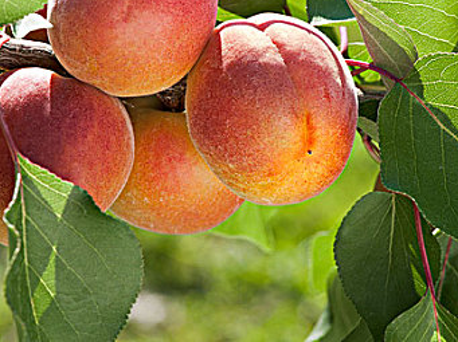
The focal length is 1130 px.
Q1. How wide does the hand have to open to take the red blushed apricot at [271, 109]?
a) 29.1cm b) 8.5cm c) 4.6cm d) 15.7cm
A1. c

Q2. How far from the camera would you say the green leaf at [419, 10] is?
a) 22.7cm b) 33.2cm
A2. b

